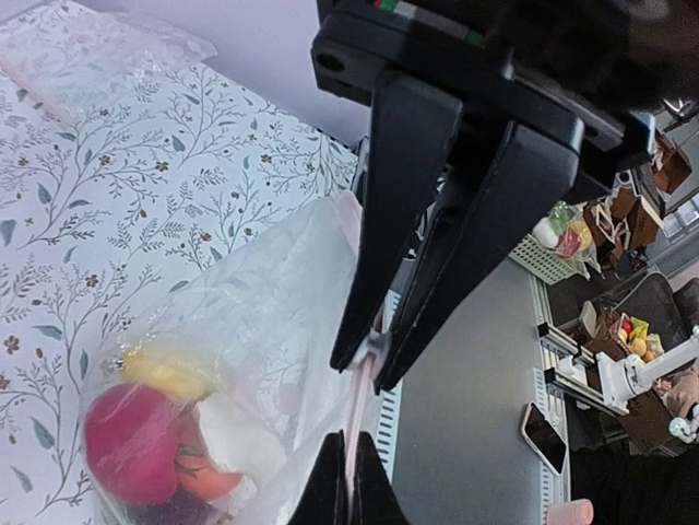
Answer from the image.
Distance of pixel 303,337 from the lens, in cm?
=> around 42.7 cm
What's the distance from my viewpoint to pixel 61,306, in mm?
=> around 278 mm
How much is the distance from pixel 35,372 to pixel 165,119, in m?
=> around 0.373 m
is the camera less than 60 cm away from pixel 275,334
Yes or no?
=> yes
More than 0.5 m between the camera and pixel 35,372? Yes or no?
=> no
